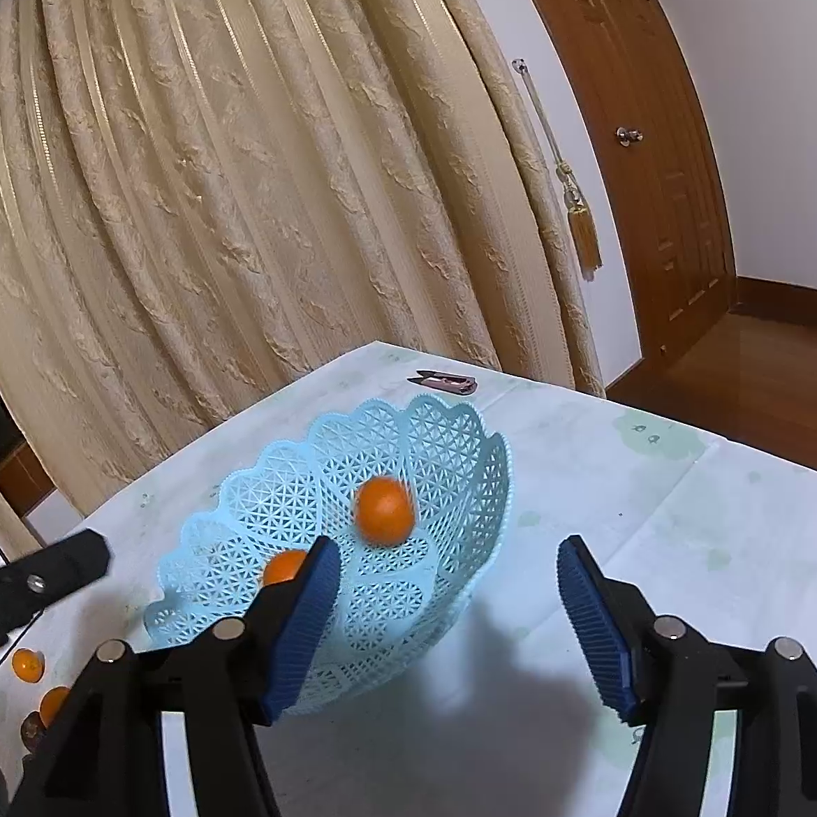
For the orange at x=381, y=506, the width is 32 mm.
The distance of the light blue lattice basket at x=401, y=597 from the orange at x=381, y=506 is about 48 mm.
